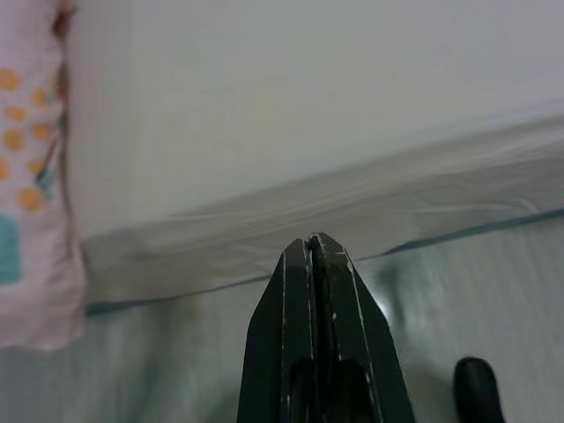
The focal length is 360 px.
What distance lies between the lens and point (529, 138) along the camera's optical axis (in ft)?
0.977

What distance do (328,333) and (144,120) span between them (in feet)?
0.967

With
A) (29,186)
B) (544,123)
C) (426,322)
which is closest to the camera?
(29,186)

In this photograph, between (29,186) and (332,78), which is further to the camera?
(332,78)

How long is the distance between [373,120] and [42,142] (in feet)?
0.878

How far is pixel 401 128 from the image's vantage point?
0.300m

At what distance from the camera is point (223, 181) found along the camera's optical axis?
0.961ft

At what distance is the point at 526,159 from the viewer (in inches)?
12.20

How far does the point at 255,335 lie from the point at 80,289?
10.42 inches

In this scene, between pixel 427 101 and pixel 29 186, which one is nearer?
pixel 29 186

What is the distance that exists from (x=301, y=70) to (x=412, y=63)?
3.92 inches

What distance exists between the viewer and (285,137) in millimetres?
302

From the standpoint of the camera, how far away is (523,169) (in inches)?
13.00

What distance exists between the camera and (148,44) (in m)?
0.339

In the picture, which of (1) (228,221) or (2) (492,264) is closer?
(1) (228,221)

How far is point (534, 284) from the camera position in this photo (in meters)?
0.680

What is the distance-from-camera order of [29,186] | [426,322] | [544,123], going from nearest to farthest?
1. [29,186]
2. [544,123]
3. [426,322]

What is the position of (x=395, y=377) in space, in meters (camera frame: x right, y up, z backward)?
(0.019, -0.029, -0.064)

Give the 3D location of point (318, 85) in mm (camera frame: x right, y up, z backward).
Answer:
(25, 113, -317)

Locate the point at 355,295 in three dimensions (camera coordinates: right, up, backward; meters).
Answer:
(0.014, -0.018, -0.076)

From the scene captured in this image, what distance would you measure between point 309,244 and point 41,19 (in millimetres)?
356

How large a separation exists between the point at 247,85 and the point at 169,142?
8.5 centimetres

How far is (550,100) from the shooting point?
303mm
